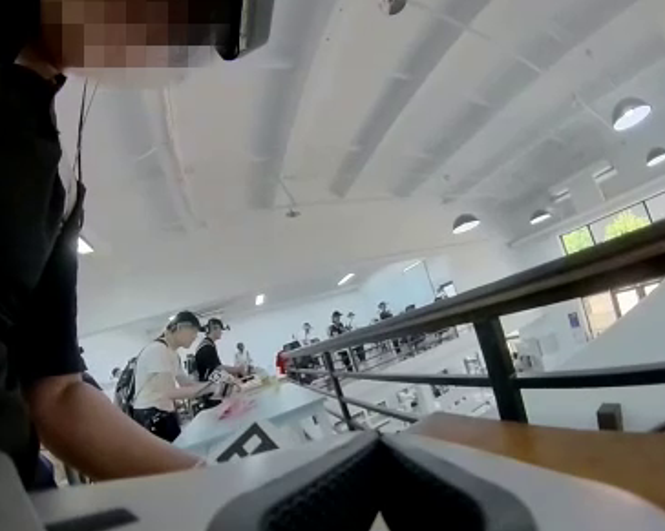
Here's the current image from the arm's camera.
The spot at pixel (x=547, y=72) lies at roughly 269 centimetres from the camera.
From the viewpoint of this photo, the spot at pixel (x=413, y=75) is 306 centimetres away.
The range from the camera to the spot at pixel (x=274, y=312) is 551 centimetres.
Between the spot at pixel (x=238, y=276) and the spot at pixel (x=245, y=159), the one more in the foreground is the spot at pixel (x=245, y=159).
